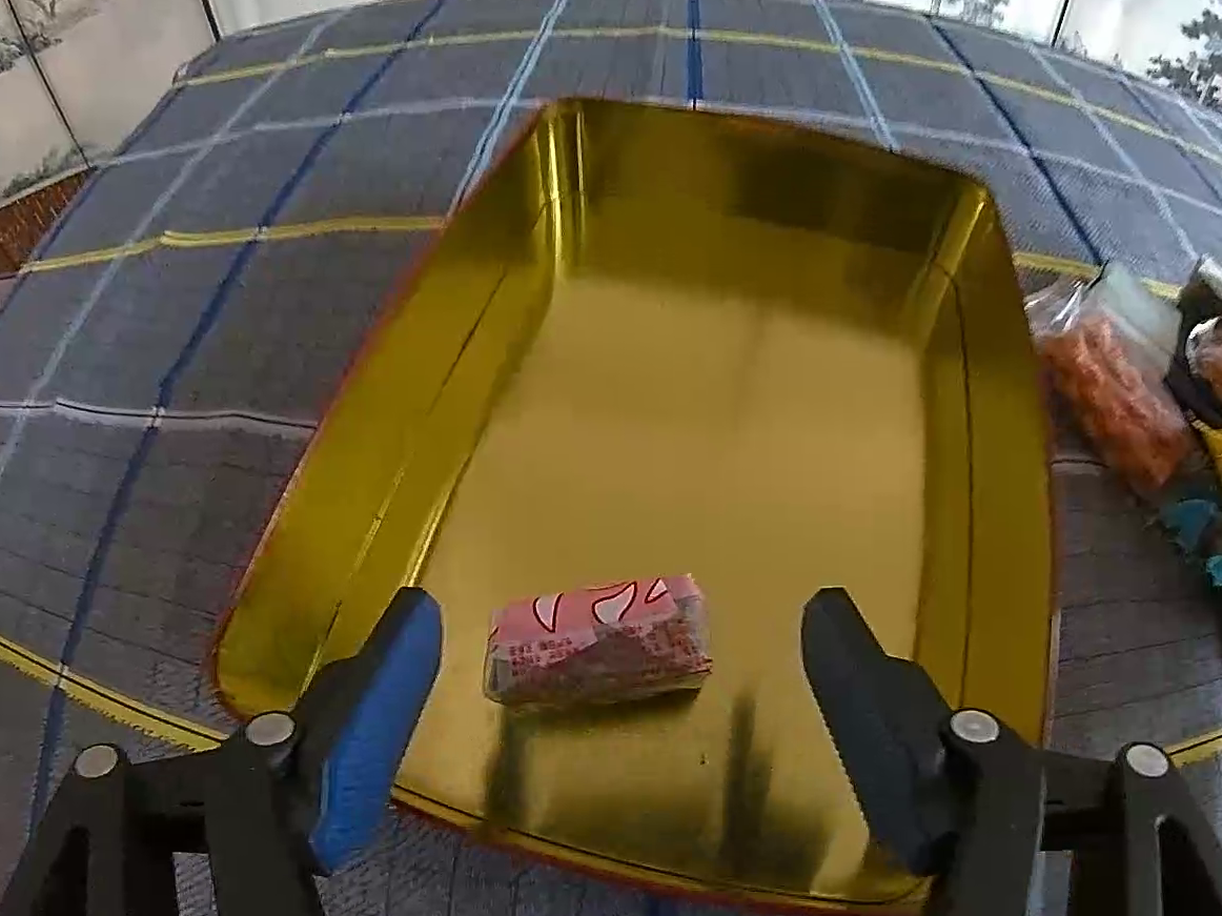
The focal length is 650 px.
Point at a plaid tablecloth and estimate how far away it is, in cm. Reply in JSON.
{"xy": [203, 303], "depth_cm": 24.4}
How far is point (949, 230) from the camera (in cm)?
22.3
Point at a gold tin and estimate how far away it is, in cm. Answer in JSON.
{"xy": [730, 388], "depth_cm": 21.2}
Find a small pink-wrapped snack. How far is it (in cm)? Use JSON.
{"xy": [595, 642], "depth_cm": 13.3}
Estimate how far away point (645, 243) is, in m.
0.252
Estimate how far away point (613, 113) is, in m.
0.229
